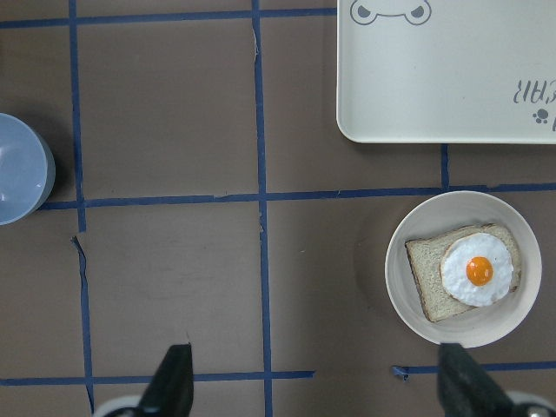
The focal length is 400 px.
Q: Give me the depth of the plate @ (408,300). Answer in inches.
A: Maybe 21 in.
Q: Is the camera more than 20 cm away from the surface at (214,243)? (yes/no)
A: yes
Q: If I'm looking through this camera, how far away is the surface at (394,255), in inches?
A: Roughly 20 in.
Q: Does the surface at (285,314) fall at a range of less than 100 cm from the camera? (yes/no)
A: yes
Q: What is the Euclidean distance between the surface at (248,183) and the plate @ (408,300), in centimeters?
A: roughly 26 cm
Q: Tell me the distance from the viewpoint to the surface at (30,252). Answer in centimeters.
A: The surface at (30,252) sits about 53 cm away.
